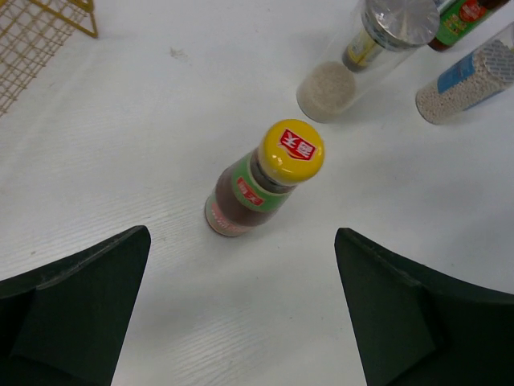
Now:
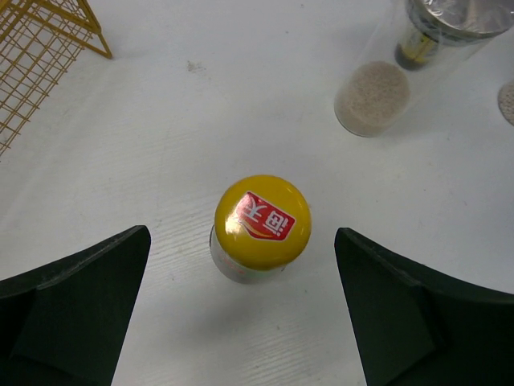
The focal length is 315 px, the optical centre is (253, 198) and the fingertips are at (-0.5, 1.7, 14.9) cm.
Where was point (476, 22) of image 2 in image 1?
[408, 36]
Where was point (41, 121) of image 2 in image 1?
[27, 93]
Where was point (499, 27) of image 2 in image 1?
[422, 41]
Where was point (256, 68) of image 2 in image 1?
[231, 59]
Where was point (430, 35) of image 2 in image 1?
[379, 42]
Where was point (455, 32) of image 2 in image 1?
[396, 41]
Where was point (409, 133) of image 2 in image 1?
[353, 122]
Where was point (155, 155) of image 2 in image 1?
[142, 130]
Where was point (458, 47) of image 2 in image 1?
[397, 53]
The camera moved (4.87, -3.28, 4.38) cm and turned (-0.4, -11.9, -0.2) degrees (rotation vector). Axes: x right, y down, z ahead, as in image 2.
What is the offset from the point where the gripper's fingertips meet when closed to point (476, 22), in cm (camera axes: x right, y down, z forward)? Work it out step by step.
Same point in image 1: (408, 36)
Lens distortion: small
With the camera's turn undone = (408, 36) rotated by (0.4, 11.9, 0.2) degrees = (502, 11)
Disparity in x = 502 - 476 = 26 px
Pixels from centre = 502 - 253 = 249 px
Depth = (focal length · move right - pixels from centre · move ahead) / disparity = (315 · 4.87 - 249 · 4.38) / 26 = (1534.05 - 1090.62) / 26 = 443.43 / 26 = 17.1 cm
Right of the camera ≈ 12.3 cm
Down from the camera ≈ -9.7 cm
From the fingertips = (right, down, depth) - fingertips = (12.3, -9.7, 17.1) - (-0.5, 1.7, 14.9) = (12.8, -11.4, 2.2) cm
Between the fingers? no
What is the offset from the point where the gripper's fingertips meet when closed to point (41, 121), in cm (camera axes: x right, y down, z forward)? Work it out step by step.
Same point in image 1: (27, 93)
Lens distortion: small
With the camera's turn undone = (27, 93) rotated by (0.4, 11.9, 0.2) degrees = (114, 102)
Disparity in x = 114 - 41 = 73 px
Pixels from centre = 114 - 253 = -139 px
Depth = (focal length · move right - pixels from centre · move ahead) / disparity = (315 · 4.87 - (-139) · 4.38) / 73 = (1534.05 - (-608.82)) / 73 = 2142.87 / 73 = 29.4 cm
Right of the camera ≈ -20.1 cm
Down from the camera ≈ -7.2 cm
From the fingertips = (right, down, depth) - fingertips = (-20.1, -7.2, 29.4) - (-0.5, 1.7, 14.9) = (-19.6, -8.9, 14.5) cm
Between the fingers? no
